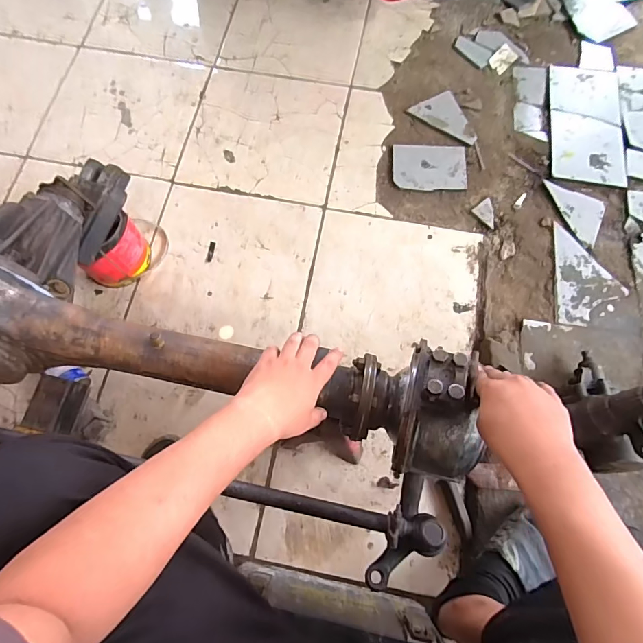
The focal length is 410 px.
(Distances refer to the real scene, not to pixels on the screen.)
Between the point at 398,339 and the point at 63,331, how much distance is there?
0.633 meters

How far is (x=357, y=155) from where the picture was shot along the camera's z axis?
3.422 ft

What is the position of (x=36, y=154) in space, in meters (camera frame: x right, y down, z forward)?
(-0.716, -0.418, 1.023)

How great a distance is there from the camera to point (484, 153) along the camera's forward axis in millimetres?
1040

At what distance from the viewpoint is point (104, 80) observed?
3.534 feet

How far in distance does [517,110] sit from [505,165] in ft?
0.575

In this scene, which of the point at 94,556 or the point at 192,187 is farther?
the point at 192,187

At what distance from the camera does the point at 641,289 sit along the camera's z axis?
0.930m

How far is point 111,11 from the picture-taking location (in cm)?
111.9

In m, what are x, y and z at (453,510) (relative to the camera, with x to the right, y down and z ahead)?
(0.256, 0.368, 0.797)

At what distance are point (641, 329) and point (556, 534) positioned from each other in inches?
30.12

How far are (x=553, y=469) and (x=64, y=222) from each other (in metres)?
0.776

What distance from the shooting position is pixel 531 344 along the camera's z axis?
902mm

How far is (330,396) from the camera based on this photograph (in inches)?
22.25

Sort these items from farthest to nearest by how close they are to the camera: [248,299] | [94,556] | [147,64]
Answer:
[147,64] > [248,299] > [94,556]

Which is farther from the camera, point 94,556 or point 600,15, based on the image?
point 600,15

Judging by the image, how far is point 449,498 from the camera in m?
0.806

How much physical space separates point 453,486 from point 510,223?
0.629 meters

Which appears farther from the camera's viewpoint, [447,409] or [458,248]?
[458,248]

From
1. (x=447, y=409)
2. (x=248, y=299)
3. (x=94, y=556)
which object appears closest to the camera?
(x=94, y=556)

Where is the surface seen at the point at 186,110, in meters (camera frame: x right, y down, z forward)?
(-0.354, -0.553, 1.069)

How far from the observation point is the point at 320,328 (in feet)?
3.060

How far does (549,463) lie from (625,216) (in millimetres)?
893
